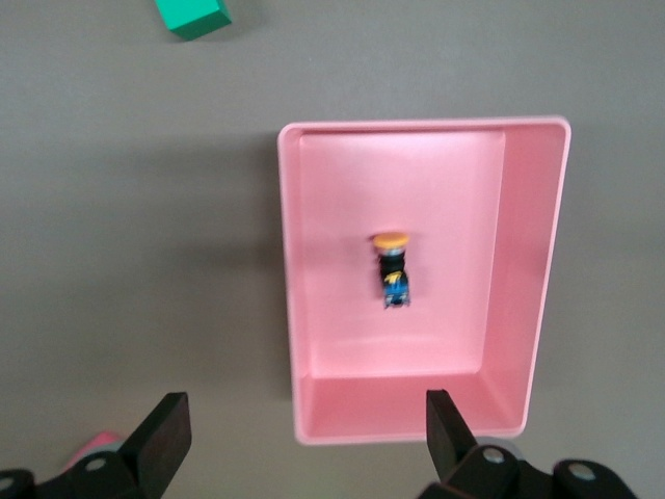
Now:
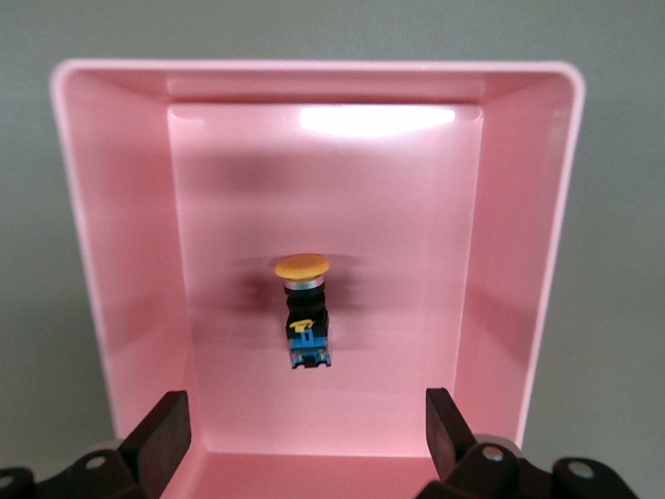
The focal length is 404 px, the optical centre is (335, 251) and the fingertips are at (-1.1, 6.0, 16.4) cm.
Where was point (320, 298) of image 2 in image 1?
[402, 260]
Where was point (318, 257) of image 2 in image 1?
[400, 233]
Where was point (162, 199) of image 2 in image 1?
[299, 193]
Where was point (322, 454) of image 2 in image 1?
[398, 374]
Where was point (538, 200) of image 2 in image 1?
[545, 193]
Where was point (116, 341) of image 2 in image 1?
[294, 280]
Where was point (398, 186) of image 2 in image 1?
[450, 185]
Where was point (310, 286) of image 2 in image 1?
[396, 253]
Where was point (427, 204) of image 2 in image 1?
[469, 195]
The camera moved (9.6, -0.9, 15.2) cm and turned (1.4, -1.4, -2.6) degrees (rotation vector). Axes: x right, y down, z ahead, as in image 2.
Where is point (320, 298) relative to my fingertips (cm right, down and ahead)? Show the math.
Match in image 1: (402, 260)
Lens distortion: small
Corrected for the turn = (402, 260) rotated by (-1.4, 1.4, 2.6) degrees = (412, 273)
Parallax in x = 412 - 320 = 92 px
Pixels from centre = 412 - 335 = 77 px
Depth = (focal length * move right - pixels from centre * move ahead) / parallax = (404 * 9.6 - 77 * 15.2) / 92 = (3878.4 - 1170.4) / 92 = 2708 / 92 = 29.4 cm
Right of the camera = (x - centre x) * depth / focal length = (320 - 335) * 29.4 / 404 = -1.1 cm
Down from the camera = (y - centre y) * depth / focal length = (298 - 251) * 29.4 / 404 = 3.4 cm
From the fingertips = (right, down, depth) - fingertips = (-1.1, 3.4, 29.4) - (-1.1, 6.0, 16.4) = (0.0, -2.6, 13.0) cm
Would closing now pinch that exact spot? no
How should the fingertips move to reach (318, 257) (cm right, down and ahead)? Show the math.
Match in image 1: (400, 233)
Lens distortion: small
Corrected for the turn = (400, 233) rotated by (-1.4, 1.4, 2.6) degrees = (411, 246)
Parallax in x = 411 - 318 = 93 px
Pixels from centre = 411 - 335 = 76 px
Depth = (focal length * move right - pixels from centre * move ahead) / parallax = (404 * 9.6 - 76 * 15.2) / 93 = (3878.4 - 1155.2) / 93 = 2723.2 / 93 = 29.3 cm
Right of the camera = (x - centre x) * depth / focal length = (318 - 335) * 29.3 / 404 = -1.2 cm
Down from the camera = (y - centre y) * depth / focal length = (257 - 251) * 29.3 / 404 = 0.4 cm
From the fingertips = (right, down, depth) - fingertips = (-1.2, 0.4, 29.3) - (-1.1, 6.0, 16.4) = (-0.1, -5.6, 12.9) cm
Would closing now pinch that exact spot? no
